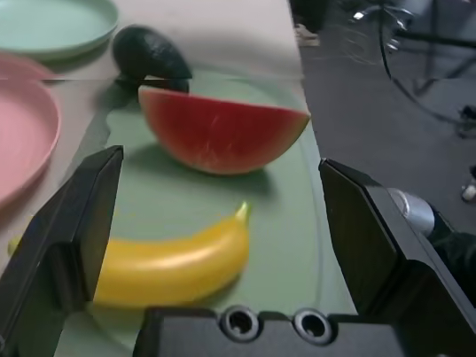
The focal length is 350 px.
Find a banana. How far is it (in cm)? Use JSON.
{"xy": [144, 274], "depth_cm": 17.9}
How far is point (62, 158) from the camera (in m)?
0.284
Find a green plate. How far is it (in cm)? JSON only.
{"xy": [42, 20], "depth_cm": 44.0}
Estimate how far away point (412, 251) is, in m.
0.078
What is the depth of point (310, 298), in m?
0.220
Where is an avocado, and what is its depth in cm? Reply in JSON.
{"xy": [144, 52], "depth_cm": 33.2}
